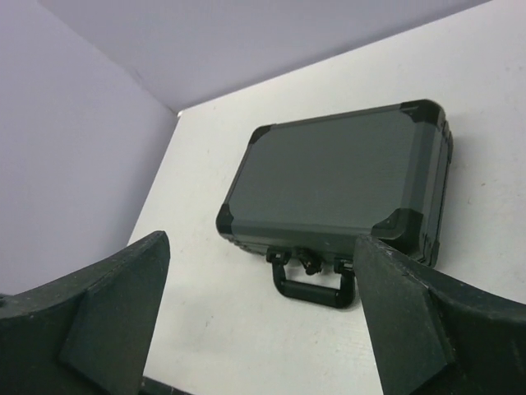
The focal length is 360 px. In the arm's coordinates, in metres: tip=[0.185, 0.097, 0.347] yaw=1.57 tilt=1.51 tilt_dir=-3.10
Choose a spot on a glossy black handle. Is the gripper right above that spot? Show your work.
Glossy black handle: pixel (322, 295)
Spot straight below the gripper: (452, 367)
Gap right in the picture ≈ -0.136 m
Gap up in the picture ≈ 0.104 m
Picture right, in the arm's axes = (cos(yaw), sin(yaw)) = (cos(1.57), sin(1.57)) = (0.001, 1.000)
Picture up, in the arm's axes = (-sin(yaw), cos(yaw)) = (-1.000, 0.001)
Move = gap right × picture right + gap up × picture up = -0.136 × (0.001, 1.000) + 0.104 × (-1.000, 0.001) = (-0.104, -0.136) m
Target = tip + move = (0.185, 0.097) + (-0.104, -0.136) = (0.081, -0.039) m
Distance to move = √((-0.104)² + (-0.136)²) = 0.171 m
Lined up (within 0.02 m)? 0.171 ≥ 0.02, so no
